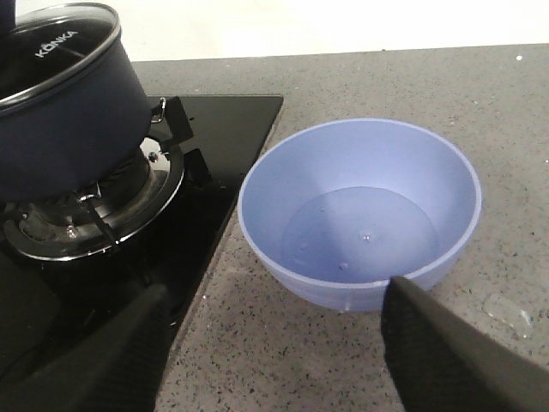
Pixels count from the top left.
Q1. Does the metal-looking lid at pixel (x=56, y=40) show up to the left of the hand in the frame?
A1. Yep

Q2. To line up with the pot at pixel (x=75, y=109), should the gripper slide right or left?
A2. left

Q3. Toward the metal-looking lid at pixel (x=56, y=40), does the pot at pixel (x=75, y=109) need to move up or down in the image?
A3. up

